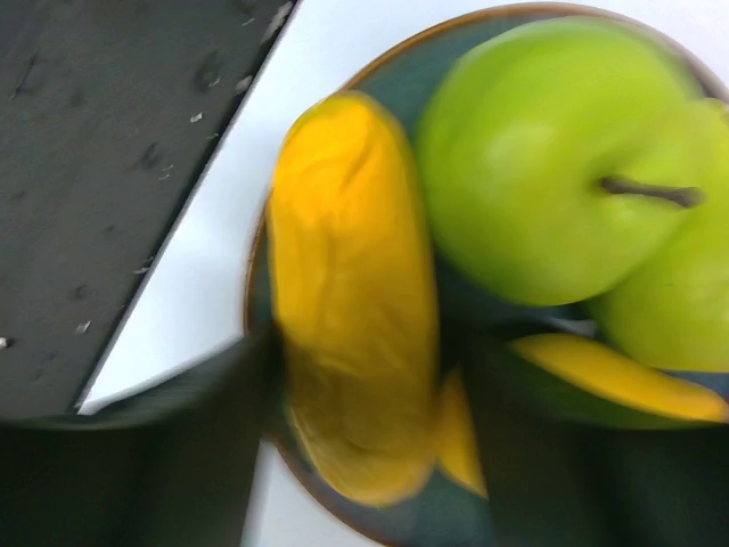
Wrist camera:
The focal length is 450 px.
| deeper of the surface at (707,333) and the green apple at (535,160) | The surface at (707,333). |
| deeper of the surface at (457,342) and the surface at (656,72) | The surface at (457,342). |
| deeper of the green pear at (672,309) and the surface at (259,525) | The surface at (259,525). |
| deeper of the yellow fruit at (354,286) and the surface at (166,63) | The surface at (166,63). |
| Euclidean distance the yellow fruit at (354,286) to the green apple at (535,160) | 2.1 in. |
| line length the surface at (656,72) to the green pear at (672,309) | 2.7 in. |
